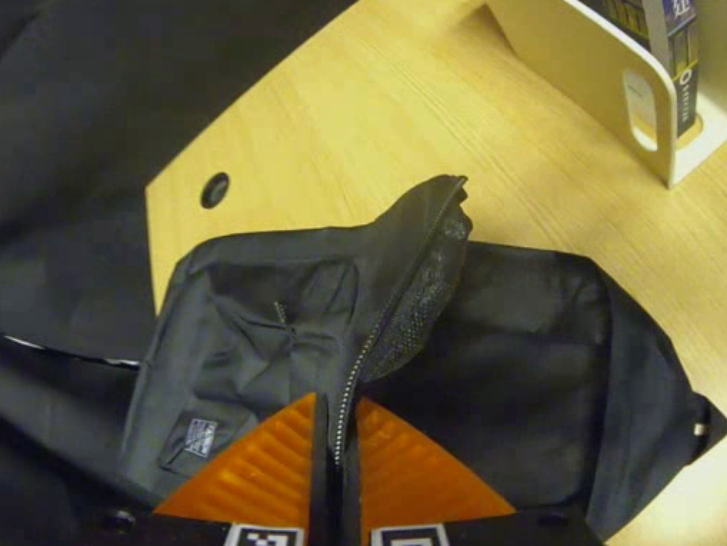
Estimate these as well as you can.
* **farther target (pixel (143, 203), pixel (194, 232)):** pixel (143, 203)
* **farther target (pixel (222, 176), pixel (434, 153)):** pixel (222, 176)
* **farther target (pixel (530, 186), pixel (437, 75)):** pixel (437, 75)
